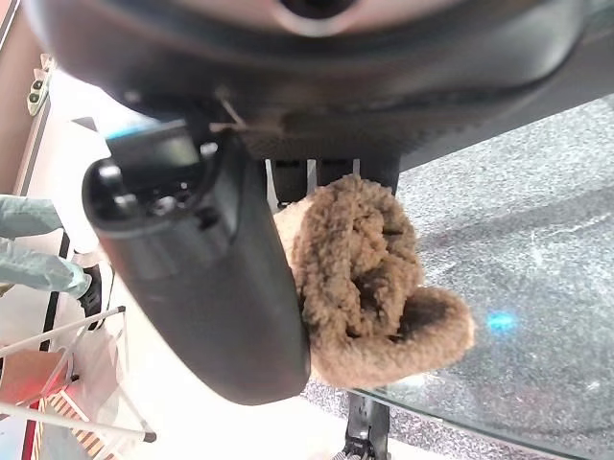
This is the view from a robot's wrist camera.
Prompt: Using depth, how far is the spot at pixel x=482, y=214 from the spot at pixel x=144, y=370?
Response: 109.0 cm

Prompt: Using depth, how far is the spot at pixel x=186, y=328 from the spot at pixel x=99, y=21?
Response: 5.5 cm

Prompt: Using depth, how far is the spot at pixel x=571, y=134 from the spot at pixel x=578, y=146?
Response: 2.2 cm

